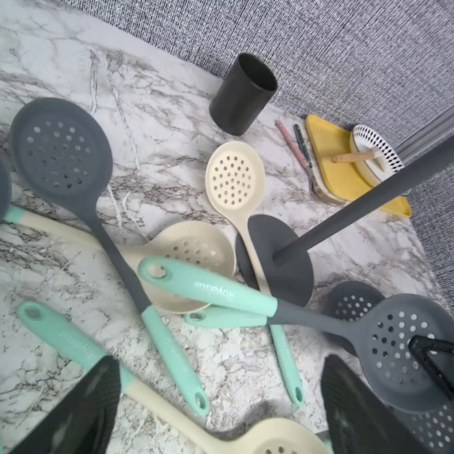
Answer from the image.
Looking at the picture, what's the actual width of the cup? No need to be exact. Answer in a sentence.
Answer: That'd be about 73 mm.
What is the longest dimension of the cup? No need to be exact. Answer in a sentence.
Answer: My estimate is 121 mm.
